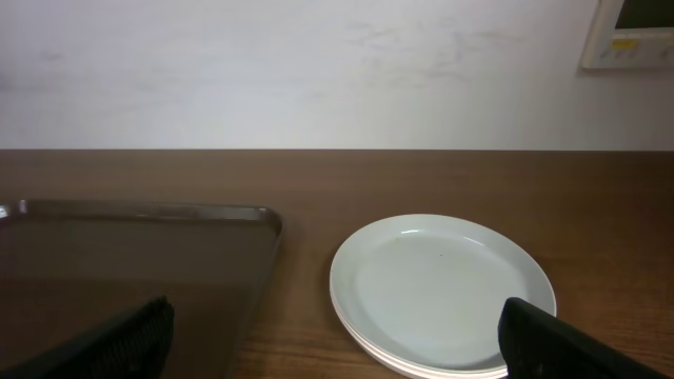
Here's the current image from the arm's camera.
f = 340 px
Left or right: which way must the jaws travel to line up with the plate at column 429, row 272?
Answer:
right
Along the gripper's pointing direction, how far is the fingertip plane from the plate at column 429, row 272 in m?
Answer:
0.202
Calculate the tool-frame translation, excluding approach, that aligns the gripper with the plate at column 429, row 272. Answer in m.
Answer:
right 0.093 and down 0.145
